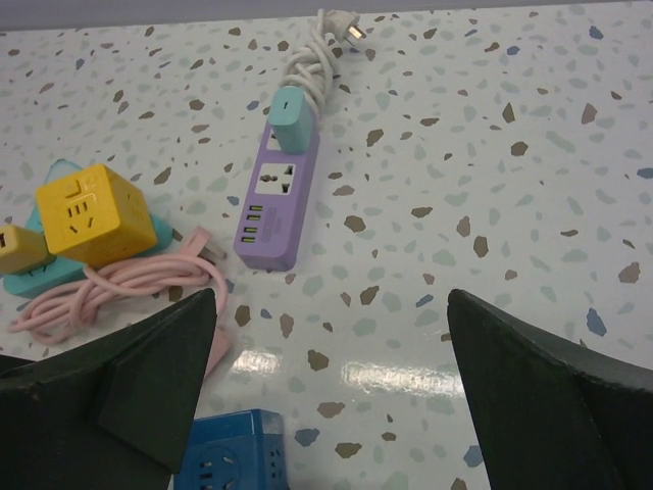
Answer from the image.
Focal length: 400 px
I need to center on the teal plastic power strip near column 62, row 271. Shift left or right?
Left
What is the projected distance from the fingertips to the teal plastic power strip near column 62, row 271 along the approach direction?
~13.5 cm
